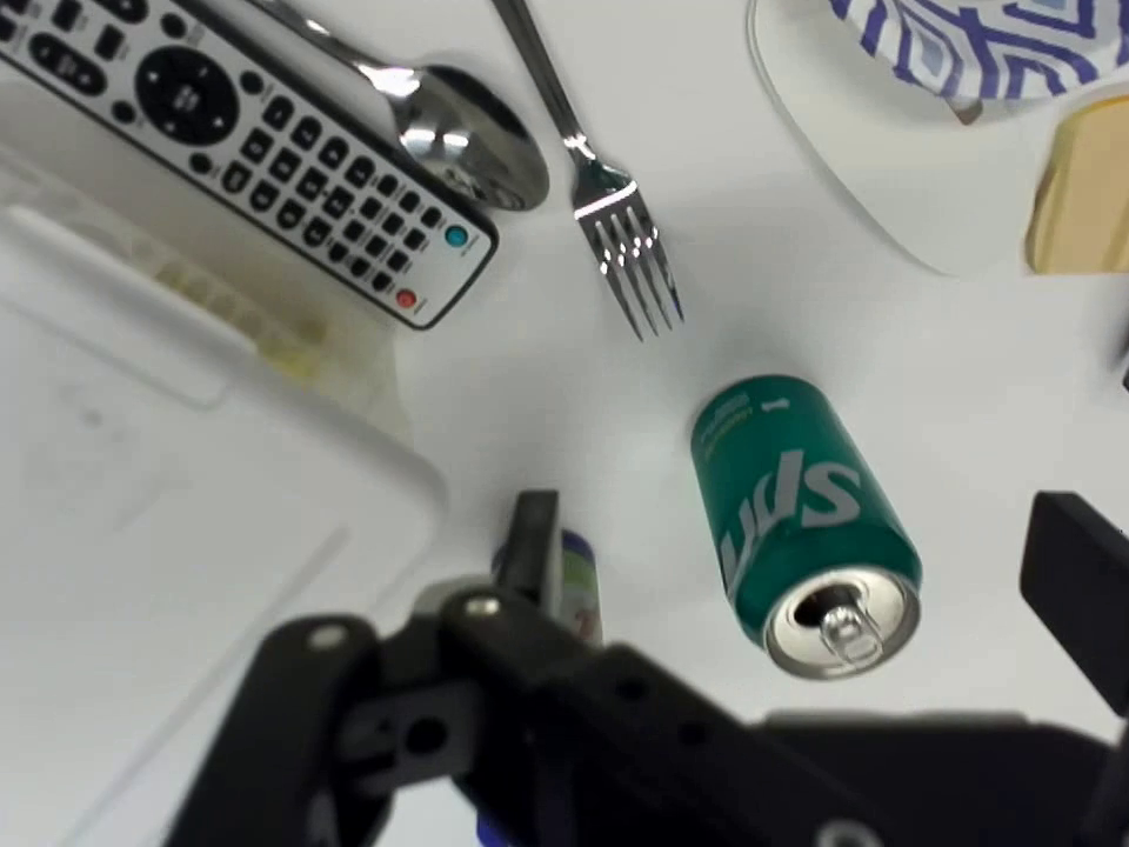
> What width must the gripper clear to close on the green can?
approximately 6.4 cm
